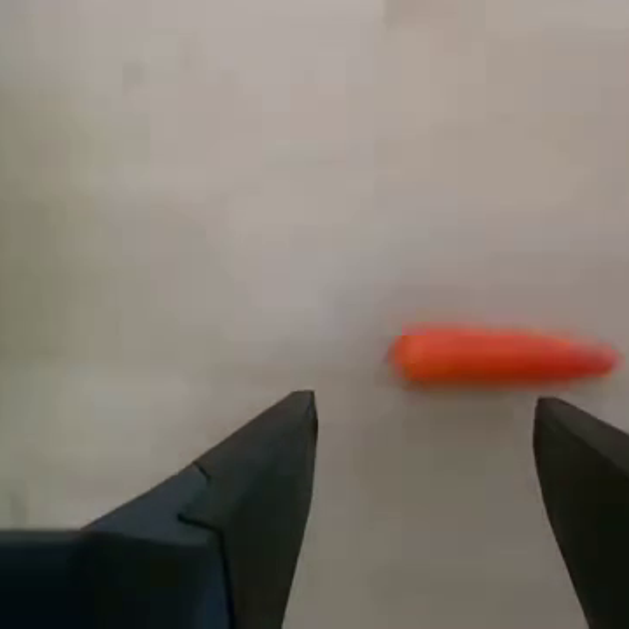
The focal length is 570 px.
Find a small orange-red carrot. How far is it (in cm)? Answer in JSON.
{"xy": [441, 355], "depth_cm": 13.9}
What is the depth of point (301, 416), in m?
0.092
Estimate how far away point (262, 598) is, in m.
0.073
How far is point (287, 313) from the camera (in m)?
0.145
